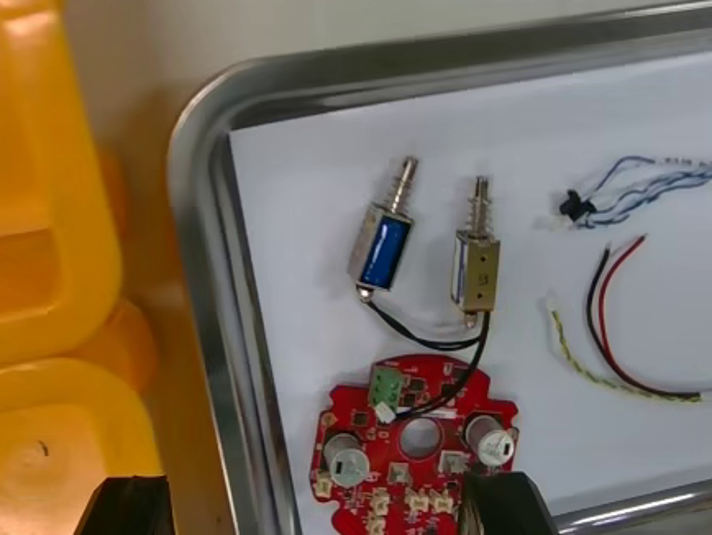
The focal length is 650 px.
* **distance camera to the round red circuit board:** 27.7 centimetres.
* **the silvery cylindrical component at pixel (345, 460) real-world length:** 2.1 centimetres.
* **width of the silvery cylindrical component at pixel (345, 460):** 1.5 centimetres.
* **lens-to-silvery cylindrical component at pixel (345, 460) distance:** 25.4 centimetres.
